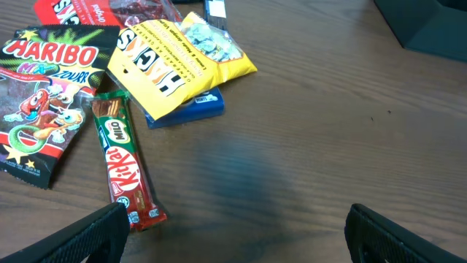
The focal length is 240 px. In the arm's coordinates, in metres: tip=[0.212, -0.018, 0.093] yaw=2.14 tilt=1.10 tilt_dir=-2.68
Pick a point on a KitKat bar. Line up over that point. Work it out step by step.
KitKat bar: pixel (128, 187)
Where the gripper would land: (204, 257)
Error right in the image ≈ -0.063 m
Error up in the image ≈ 0.042 m
Image right, in the arm's axes = (cos(yaw), sin(yaw)) = (cos(2.14), sin(2.14)) = (-0.539, 0.842)
Image up, in the arm's axes = (-sin(yaw), cos(yaw)) = (-0.842, -0.539)
Move = error right × image right + error up × image up = -0.063 × (-0.539, 0.842) + 0.042 × (-0.842, -0.539) = (-0.001, -0.076) m
Target = tip + move = (0.212, -0.018) + (-0.001, -0.076) = (0.211, -0.094) m
Length of the move = √((-0.001)² + (-0.076)²) = 0.076 m
Lined up already (within 0.02 m)? 0.076 ≥ 0.02, so no
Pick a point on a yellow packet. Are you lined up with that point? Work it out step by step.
Yellow packet: pixel (176, 58)
Where the gripper would land: (204, 257)
Error right in the image ≈ -0.045 m
Error up in the image ≈ 0.154 m
Image right, in the arm's axes = (cos(yaw), sin(yaw)) = (cos(2.14), sin(2.14)) = (-0.539, 0.842)
Image up, in the arm's axes = (-sin(yaw), cos(yaw)) = (-0.842, -0.539)
Move = error right × image right + error up × image up = -0.045 × (-0.539, 0.842) + 0.154 × (-0.842, -0.539) = (-0.105, -0.121) m
Target = tip + move = (0.212, -0.018) + (-0.105, -0.121) = (0.107, -0.139) m
Length of the move = √((-0.105)² + (-0.121)²) = 0.160 m
Lined up (within 0.02 m)? 0.160 ≥ 0.02, so no
